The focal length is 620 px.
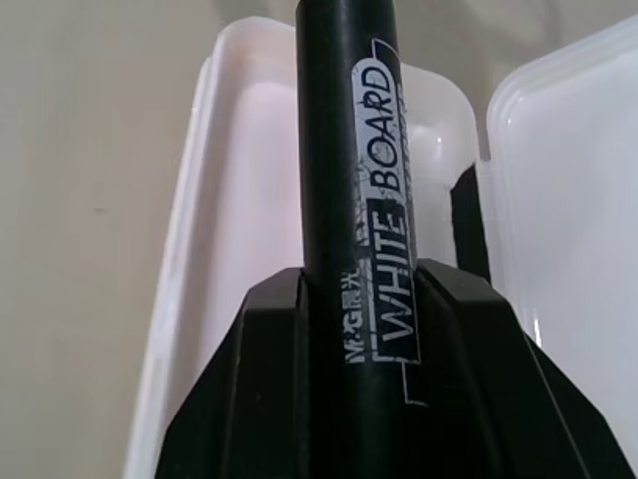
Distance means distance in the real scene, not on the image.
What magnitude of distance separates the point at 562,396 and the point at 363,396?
24mm

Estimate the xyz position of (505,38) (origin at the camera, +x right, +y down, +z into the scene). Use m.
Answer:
(0.081, -0.087, 0.266)

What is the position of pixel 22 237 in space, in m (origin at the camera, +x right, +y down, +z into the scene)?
(-0.073, -0.001, 0.150)

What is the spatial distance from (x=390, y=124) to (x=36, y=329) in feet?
0.318

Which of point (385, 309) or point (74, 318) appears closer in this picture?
point (385, 309)

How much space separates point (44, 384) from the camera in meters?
0.137

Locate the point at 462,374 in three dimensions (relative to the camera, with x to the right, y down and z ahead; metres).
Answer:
(0.016, 0.015, 0.068)

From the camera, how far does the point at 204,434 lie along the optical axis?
6.3 cm

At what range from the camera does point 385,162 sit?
0.307 ft

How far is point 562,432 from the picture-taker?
6.3 centimetres

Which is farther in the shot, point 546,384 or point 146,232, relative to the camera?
point 146,232

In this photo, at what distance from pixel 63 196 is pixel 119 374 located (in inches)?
1.95

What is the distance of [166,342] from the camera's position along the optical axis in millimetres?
138

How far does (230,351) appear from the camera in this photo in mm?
73

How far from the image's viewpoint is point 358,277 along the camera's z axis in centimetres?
8.5

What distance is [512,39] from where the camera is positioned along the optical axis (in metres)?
0.266

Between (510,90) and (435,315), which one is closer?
(435,315)

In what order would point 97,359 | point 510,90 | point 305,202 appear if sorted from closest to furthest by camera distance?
point 305,202 < point 97,359 < point 510,90

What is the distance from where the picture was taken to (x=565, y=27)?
0.290 meters

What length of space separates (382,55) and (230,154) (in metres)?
0.087

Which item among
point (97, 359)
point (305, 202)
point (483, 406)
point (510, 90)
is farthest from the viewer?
point (510, 90)

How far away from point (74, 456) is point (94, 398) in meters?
0.013
